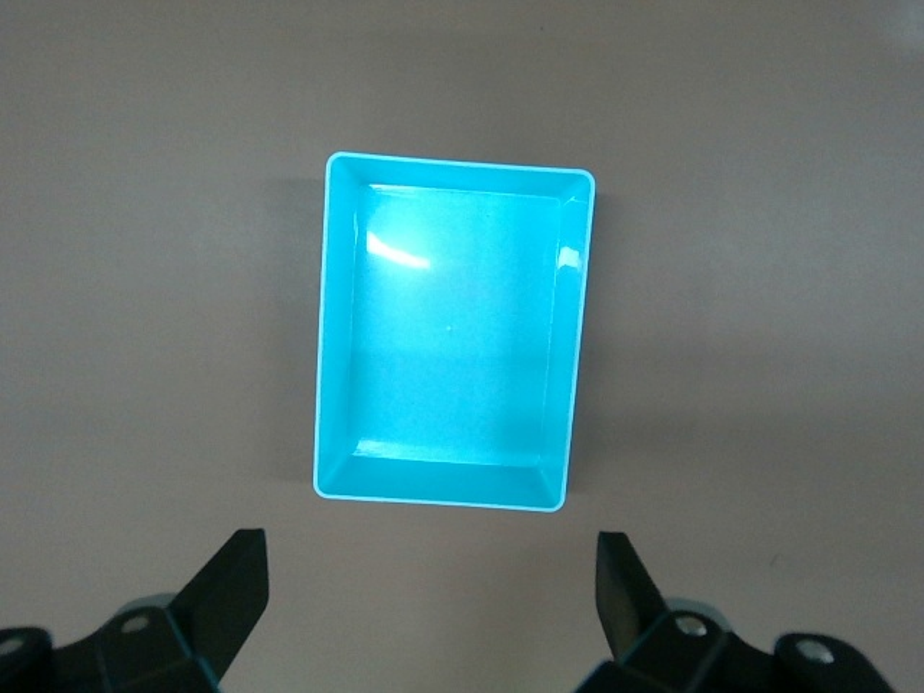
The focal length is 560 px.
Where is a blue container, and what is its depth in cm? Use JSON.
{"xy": [454, 277], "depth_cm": 60.9}
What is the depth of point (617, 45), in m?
0.582
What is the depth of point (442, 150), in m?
0.592
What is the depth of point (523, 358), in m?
0.622
